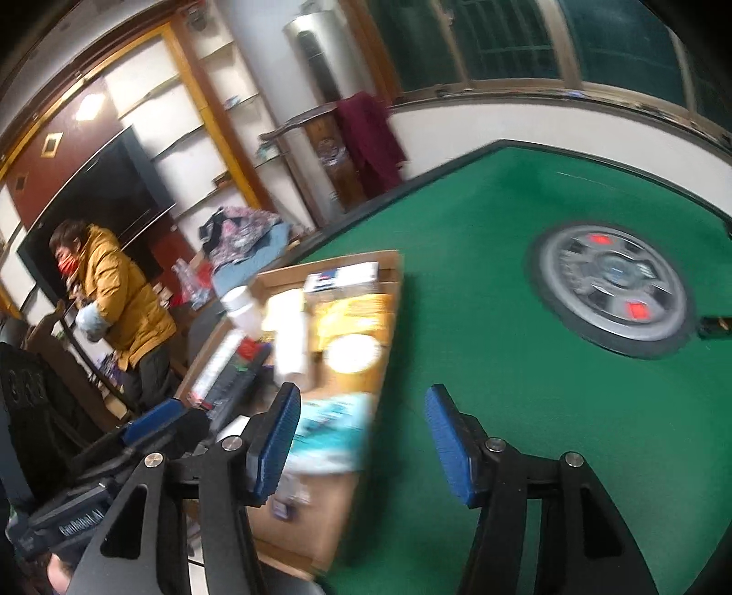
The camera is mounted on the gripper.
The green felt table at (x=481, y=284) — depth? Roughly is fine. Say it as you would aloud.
two hundred seventy-eight millimetres
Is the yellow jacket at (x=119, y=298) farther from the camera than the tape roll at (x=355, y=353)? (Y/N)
Y
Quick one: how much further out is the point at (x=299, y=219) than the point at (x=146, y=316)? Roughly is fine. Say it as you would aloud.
one thousand one hundred twenty-four millimetres
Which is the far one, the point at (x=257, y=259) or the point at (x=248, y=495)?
the point at (x=257, y=259)
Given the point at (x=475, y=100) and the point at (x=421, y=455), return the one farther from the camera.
the point at (x=475, y=100)
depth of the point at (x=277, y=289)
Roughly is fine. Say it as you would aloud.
three hundred sixty-seven millimetres
